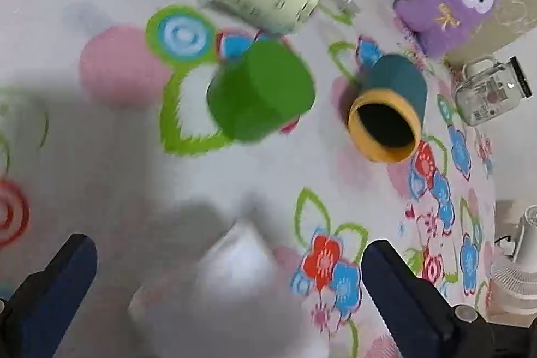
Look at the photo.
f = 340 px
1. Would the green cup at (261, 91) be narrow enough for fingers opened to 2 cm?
No.
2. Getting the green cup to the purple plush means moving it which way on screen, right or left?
Right.
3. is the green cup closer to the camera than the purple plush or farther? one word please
Closer.
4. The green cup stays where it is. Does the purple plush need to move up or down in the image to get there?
Down.
